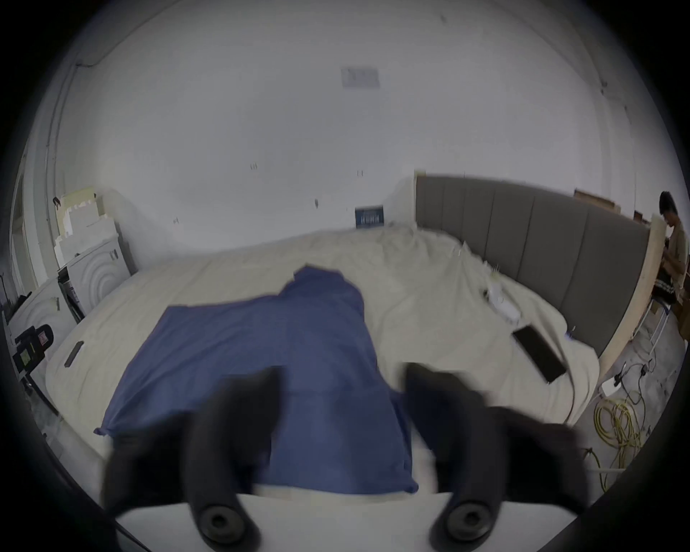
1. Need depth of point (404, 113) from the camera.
Point (404, 113) sits about 93.8 centimetres away.
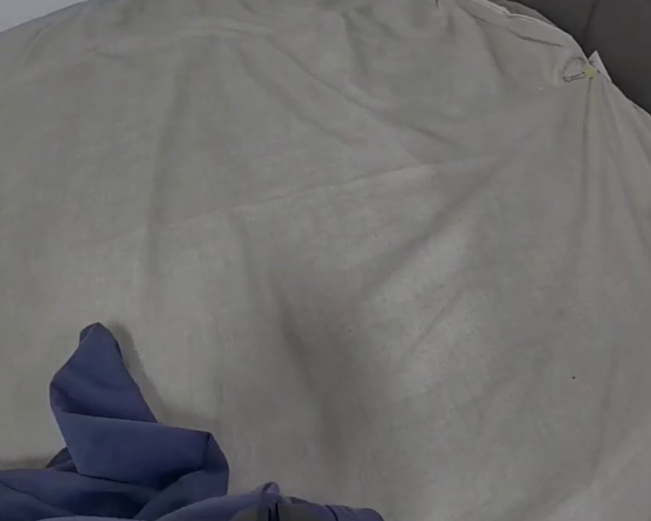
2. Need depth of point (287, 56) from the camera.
Point (287, 56) sits about 45.9 centimetres away.
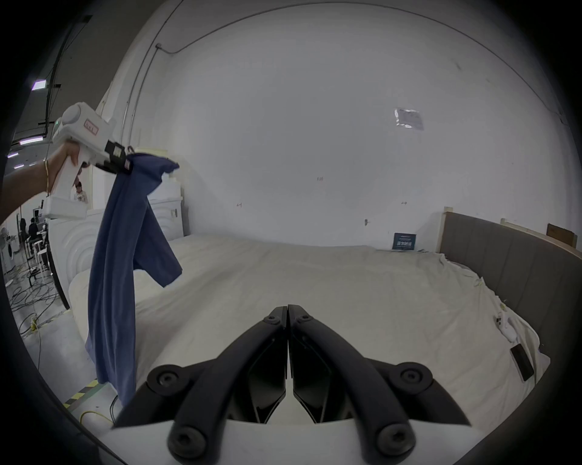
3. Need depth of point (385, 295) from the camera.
Point (385, 295) sits about 54.2 centimetres away.
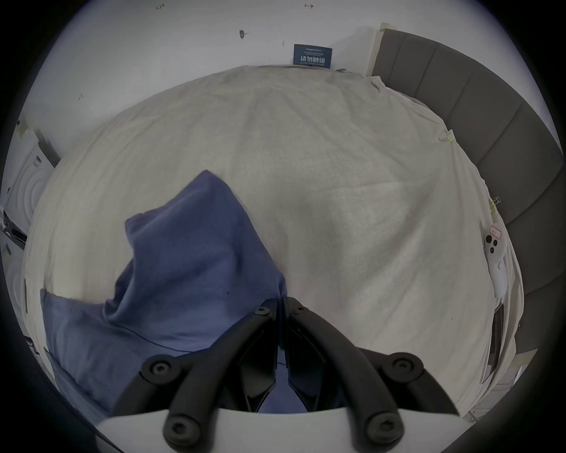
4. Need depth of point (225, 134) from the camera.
Point (225, 134) sits about 21.5 centimetres away.
